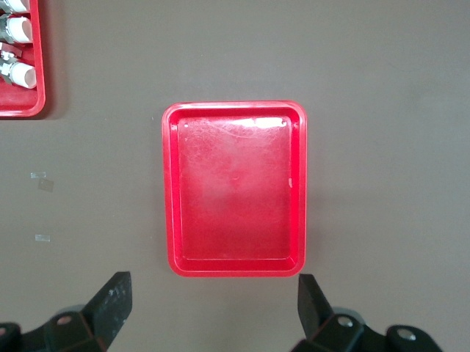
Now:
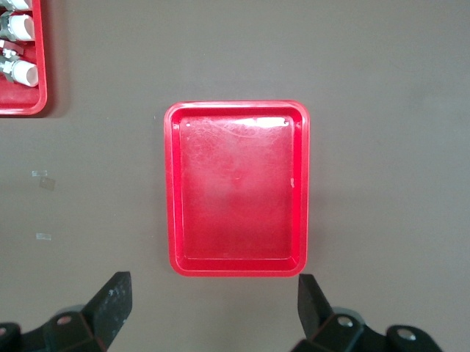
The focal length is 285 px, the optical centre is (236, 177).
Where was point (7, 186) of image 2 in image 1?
[6, 188]
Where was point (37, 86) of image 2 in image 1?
[35, 88]
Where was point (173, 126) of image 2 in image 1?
[171, 127]
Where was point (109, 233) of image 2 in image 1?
[108, 234]
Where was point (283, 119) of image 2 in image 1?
[280, 120]
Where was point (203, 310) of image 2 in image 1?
[202, 311]
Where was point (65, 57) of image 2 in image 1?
[63, 59]
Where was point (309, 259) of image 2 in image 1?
[308, 259]
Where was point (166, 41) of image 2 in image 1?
[163, 42]
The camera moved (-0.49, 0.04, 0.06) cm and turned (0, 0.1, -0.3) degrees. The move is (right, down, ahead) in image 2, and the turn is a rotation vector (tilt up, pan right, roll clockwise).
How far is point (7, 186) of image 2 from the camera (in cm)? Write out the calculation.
Same point in image 1: (6, 188)
Lens distortion: small
With the camera's turn undone = (6, 188) rotated by (0, -0.1, 0.3) degrees = (5, 187)
Shift in x = 5 - 7 = -2 px, too small to triangulate
Estimated depth ≈ 57.3 cm
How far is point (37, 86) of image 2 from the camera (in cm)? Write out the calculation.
Same point in image 1: (35, 88)
Lens distortion: small
With the camera's turn undone = (35, 88) rotated by (0, -0.1, 0.3) degrees = (35, 87)
Shift in x = 35 - 37 = -2 px, too small to triangulate
Estimated depth ≈ 54.0 cm
